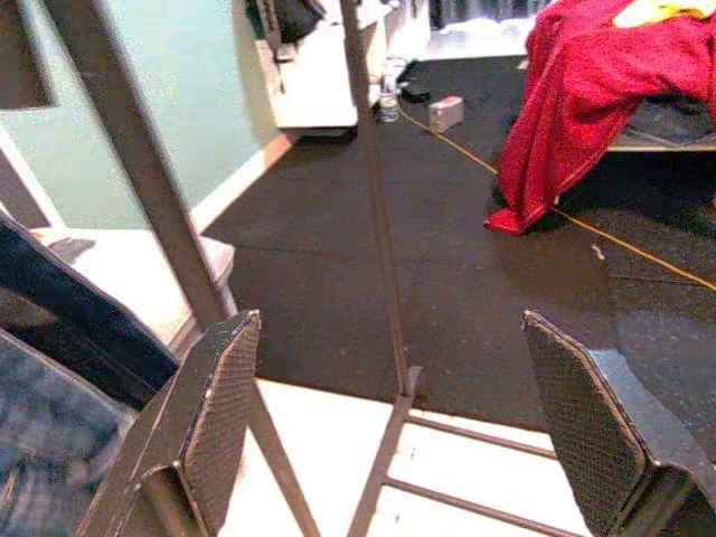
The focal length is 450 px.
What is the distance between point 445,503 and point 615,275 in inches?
27.30

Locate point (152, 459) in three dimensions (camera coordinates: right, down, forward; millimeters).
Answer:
(-30, 29, 66)

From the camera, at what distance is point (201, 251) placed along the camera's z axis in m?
0.227

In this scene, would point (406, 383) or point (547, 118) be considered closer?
point (406, 383)

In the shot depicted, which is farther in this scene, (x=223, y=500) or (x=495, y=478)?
(x=495, y=478)

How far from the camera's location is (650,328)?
943 mm

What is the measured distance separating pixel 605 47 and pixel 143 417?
1225mm

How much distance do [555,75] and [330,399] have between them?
2.962 feet

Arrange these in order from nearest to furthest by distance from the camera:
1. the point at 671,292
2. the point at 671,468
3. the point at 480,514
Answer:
the point at 671,468, the point at 480,514, the point at 671,292

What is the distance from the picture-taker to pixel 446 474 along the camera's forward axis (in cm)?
75.5

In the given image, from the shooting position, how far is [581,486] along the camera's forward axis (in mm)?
86

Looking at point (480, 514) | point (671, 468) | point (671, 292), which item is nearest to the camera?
point (671, 468)

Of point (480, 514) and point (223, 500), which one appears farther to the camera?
point (480, 514)

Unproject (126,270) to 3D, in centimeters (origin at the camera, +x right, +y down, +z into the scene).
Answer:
(-38.1, 1.1, 74.0)

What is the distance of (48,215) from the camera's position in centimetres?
101.7

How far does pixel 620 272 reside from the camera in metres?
1.088

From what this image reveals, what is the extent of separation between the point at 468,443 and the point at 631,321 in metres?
0.465

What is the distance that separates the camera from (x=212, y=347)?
0.293 ft

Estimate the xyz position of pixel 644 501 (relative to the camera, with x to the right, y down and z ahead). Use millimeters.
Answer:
(44, 37, 70)

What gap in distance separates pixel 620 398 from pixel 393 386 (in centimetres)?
86.1

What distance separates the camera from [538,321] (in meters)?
0.104

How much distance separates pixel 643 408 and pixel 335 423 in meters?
0.831

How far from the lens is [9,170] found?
0.935m
